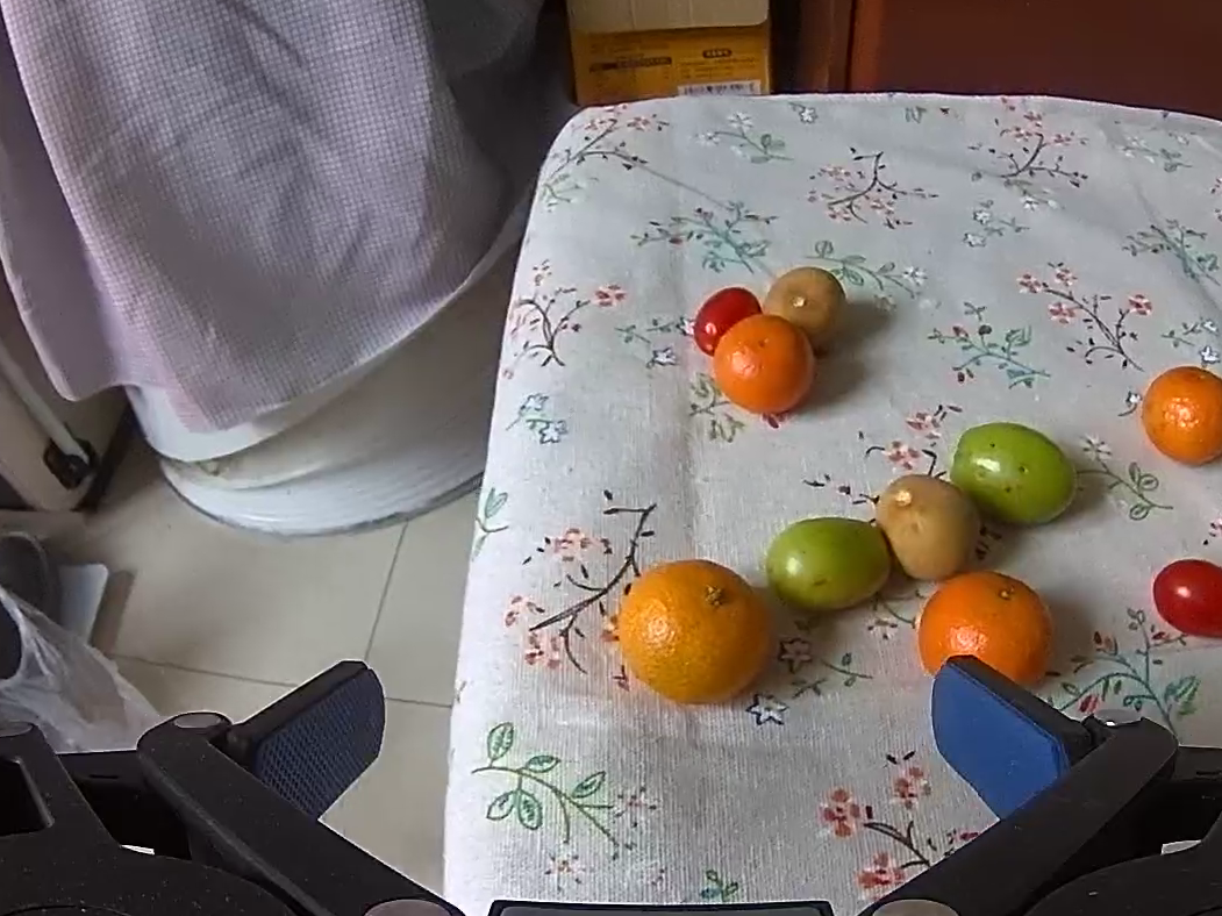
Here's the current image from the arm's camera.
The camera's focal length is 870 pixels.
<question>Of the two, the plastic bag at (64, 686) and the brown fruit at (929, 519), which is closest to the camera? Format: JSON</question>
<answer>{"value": "brown fruit"}</answer>
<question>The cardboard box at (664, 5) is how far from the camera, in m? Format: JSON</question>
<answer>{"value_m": 0.474}</answer>
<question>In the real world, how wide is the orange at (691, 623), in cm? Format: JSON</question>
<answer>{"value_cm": 3.6}</answer>
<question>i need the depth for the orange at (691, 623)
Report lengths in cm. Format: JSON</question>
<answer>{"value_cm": 18.8}</answer>
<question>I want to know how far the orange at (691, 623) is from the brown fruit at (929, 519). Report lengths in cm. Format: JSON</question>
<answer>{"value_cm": 6.7}</answer>
